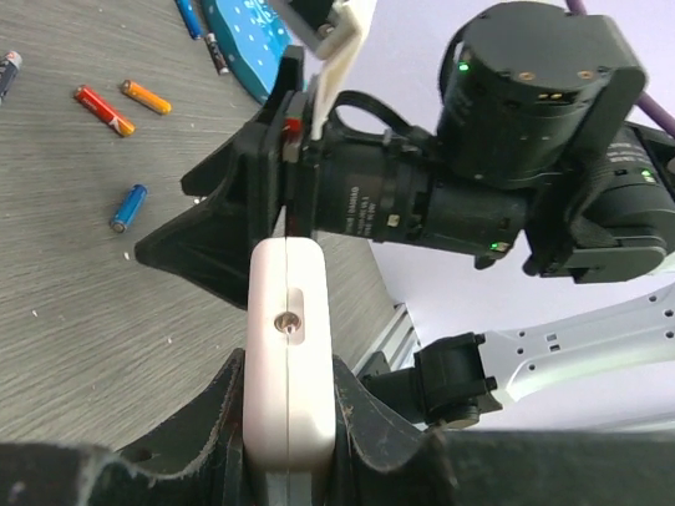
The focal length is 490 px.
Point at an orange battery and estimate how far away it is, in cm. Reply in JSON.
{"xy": [130, 87], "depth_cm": 35.8}
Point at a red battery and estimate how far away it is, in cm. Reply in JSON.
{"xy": [86, 94], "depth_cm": 31.6}
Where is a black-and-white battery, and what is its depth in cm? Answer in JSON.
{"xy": [3, 77], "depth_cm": 26.3}
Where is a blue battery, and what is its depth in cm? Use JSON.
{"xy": [121, 221], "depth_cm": 31.0}
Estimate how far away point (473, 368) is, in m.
0.48
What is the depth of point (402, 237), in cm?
25.6
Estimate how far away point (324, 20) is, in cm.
19.6
